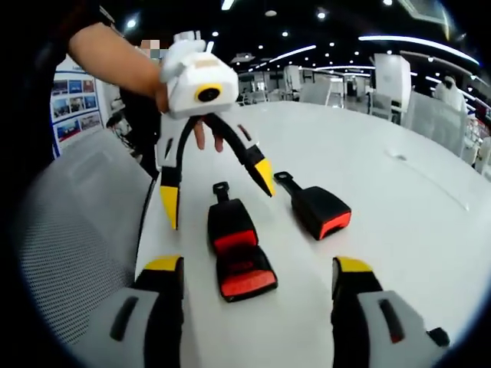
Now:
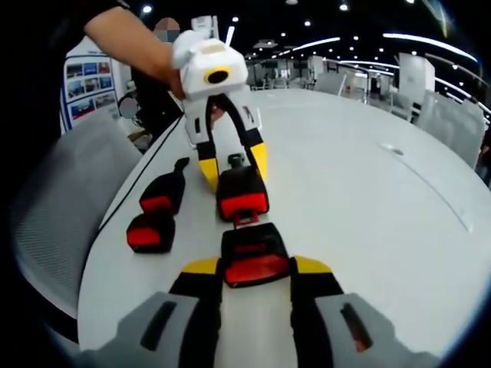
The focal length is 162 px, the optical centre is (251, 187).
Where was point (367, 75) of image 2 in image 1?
[342, 79]
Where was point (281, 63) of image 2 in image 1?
[258, 76]
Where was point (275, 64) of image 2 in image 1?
[252, 77]
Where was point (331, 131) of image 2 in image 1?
[343, 143]
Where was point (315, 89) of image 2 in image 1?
[301, 100]
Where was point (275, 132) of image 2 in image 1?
[298, 148]
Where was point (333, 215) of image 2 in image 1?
[383, 215]
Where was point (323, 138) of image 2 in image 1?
[341, 151]
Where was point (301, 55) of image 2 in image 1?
[278, 66]
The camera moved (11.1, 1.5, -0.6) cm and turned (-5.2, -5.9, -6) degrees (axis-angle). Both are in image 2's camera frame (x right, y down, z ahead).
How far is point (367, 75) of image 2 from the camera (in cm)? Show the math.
In image 1: (342, 79)
Lens distortion: too large to triangulate
Estimated depth ≈ 362.7 cm
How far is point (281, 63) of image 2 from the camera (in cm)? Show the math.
In image 1: (258, 76)
Lens distortion: too large to triangulate
Estimated depth ≈ 450.3 cm
